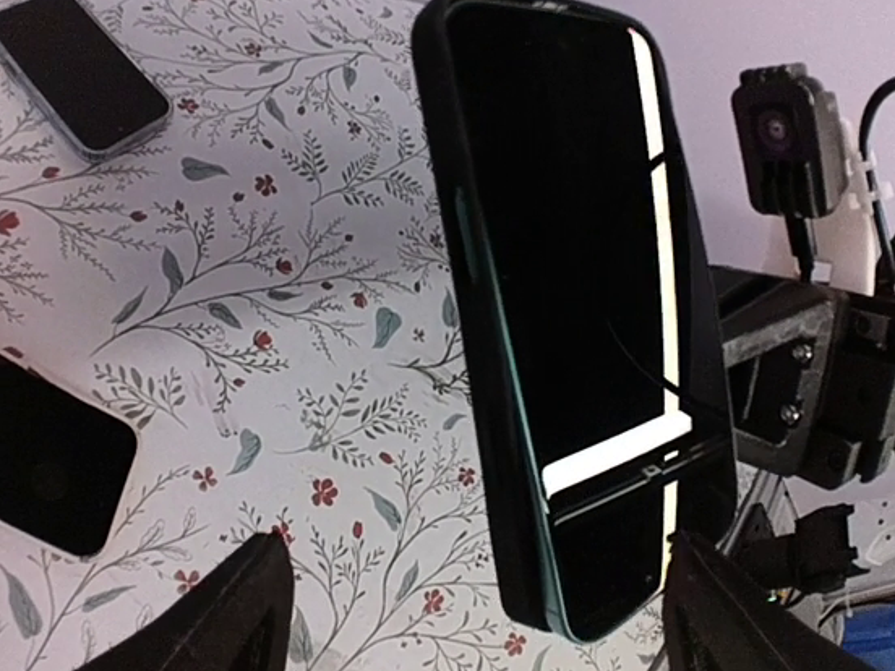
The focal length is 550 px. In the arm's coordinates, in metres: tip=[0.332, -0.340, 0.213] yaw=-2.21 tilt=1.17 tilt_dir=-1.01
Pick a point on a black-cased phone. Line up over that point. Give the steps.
Black-cased phone: at (46, 459)
Going straight down, the gripper lands at: (206, 571)
Gap right in the picture: about -0.088 m
Gap up in the picture: about 0.032 m
Picture right, in the arm's axes = (cos(yaw), sin(yaw)) = (cos(-2.21), sin(-2.21)) = (-0.597, -0.803)
Picture up, in the arm's axes = (-sin(yaw), cos(yaw)) = (0.803, -0.597)
Move = gap right * picture right + gap up * picture up = -0.088 * (-0.597, -0.803) + 0.032 * (0.803, -0.597) = (0.078, 0.052) m
Target = tip + move = (0.332, -0.340) + (0.078, 0.052) = (0.410, -0.288) m
Distance to move = sqrt(0.078^2 + 0.052^2) = 0.094 m
Lined up to begin with (within 0.02 m)? 0.094 >= 0.02, so no
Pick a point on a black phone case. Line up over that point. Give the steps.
Black phone case: at (709, 495)
Going straight down, the gripper lands at: (206, 571)
Gap right in the picture: about 0.072 m
Gap up in the picture: about 0.019 m
Picture right, in the arm's axes = (cos(yaw), sin(yaw)) = (cos(-2.21), sin(-2.21)) = (-0.597, -0.803)
Picture up, in the arm's axes = (-sin(yaw), cos(yaw)) = (0.803, -0.597)
Move = gap right * picture right + gap up * picture up = 0.072 * (-0.597, -0.803) + 0.019 * (0.803, -0.597) = (-0.028, -0.069) m
Target = tip + move = (0.332, -0.340) + (-0.028, -0.069) = (0.304, -0.409) m
Distance to move = sqrt((-0.028)^2 + (-0.069)^2) = 0.074 m
Lined up to begin with (within 0.02 m)? 0.074 >= 0.02, so no
